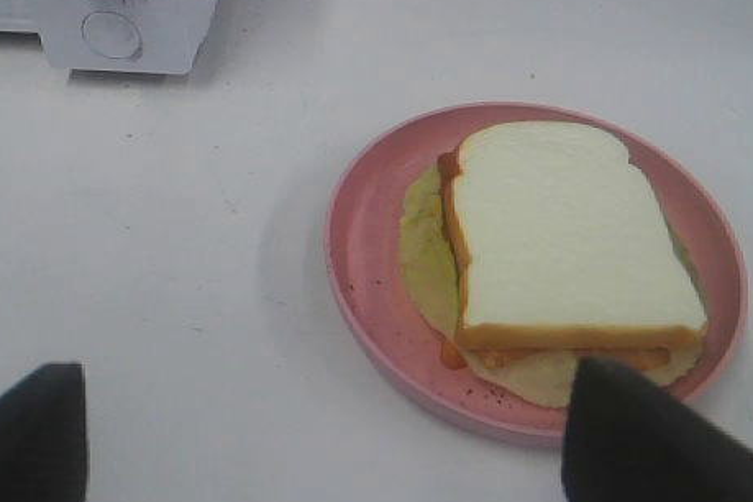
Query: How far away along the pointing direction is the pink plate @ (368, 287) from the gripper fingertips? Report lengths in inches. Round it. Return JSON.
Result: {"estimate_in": 11}
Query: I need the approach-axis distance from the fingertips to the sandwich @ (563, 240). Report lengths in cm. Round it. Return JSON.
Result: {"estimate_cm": 26}
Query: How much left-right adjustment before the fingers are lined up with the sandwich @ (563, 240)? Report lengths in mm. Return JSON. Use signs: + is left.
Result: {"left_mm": -118}
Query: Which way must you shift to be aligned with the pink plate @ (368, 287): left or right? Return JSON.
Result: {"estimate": "right"}
